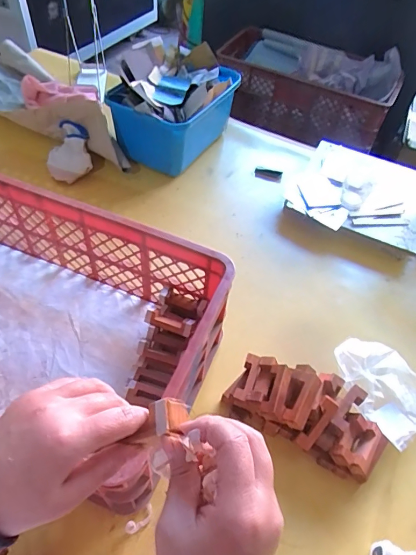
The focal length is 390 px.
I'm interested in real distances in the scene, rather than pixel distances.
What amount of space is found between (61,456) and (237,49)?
158.8cm

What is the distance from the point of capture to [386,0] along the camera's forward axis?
1342mm

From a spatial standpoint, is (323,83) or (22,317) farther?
(323,83)

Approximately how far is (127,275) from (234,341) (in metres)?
0.226

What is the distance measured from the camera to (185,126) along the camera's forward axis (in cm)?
82.1

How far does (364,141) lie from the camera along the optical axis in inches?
52.16

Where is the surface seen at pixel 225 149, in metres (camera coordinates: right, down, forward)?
(0.045, -0.333, 1.014)

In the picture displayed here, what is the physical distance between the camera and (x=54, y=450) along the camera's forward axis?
0.733 ft

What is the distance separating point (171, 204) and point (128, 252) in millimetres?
278

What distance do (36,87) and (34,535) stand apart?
1.023 m

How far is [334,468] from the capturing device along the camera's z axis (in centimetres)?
54.6

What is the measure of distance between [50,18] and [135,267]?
2.071 metres

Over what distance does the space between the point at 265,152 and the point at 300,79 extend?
436mm

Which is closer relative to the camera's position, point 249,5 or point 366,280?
point 366,280

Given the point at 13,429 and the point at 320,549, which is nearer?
the point at 13,429

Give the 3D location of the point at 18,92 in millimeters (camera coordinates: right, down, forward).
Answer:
(-536, -523, 1103)

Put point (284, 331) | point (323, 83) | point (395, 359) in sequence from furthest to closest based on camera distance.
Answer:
point (323, 83) → point (284, 331) → point (395, 359)

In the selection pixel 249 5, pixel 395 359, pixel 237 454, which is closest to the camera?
pixel 237 454

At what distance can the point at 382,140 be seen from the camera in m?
1.831

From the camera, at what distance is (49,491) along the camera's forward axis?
22.7 centimetres

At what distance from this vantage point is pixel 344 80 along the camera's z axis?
4.145 ft

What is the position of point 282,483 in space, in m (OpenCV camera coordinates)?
(0.103, 0.284, 0.537)

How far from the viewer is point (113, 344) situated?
643 mm
